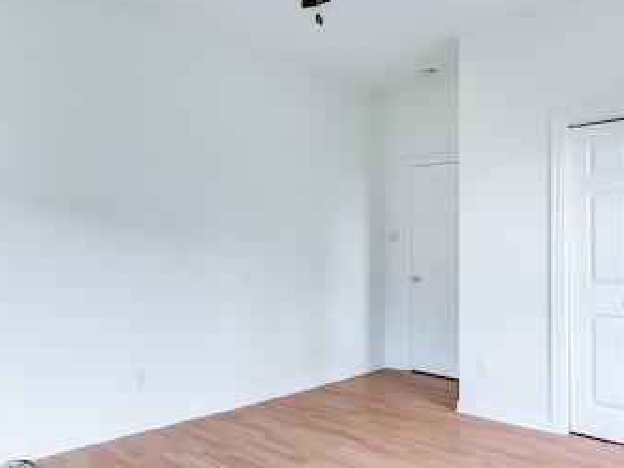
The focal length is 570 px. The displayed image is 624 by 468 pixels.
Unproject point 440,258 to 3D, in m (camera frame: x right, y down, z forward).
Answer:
(1.16, 0.23, 5.37)

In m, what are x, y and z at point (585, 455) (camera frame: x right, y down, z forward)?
(1.57, 1.29, 3.44)

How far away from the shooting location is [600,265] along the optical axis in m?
3.71

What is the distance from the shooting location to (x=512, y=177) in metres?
4.02

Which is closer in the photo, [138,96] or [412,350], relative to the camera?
[138,96]

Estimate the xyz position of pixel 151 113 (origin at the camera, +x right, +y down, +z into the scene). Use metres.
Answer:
(-1.07, -0.79, 3.70)

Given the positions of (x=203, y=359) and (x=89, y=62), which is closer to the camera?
(x=89, y=62)

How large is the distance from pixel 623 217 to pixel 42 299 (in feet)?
11.4

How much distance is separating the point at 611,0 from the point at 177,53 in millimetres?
2731

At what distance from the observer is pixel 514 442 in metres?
3.64

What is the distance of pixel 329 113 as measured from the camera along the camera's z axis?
16.7 ft

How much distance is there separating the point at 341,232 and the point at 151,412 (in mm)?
2337

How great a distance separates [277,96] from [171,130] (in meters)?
1.12

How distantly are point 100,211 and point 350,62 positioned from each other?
2.43 m

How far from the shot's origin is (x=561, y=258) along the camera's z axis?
3794mm

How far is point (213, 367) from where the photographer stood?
4098mm

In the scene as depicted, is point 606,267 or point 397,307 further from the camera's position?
point 397,307

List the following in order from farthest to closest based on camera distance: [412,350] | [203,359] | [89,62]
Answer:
[412,350] → [203,359] → [89,62]

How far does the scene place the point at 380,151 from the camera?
223 inches

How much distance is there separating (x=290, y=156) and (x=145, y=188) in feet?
4.72

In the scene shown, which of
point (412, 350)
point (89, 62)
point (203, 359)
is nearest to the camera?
point (89, 62)

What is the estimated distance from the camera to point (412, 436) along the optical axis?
370cm

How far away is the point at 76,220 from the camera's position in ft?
10.8
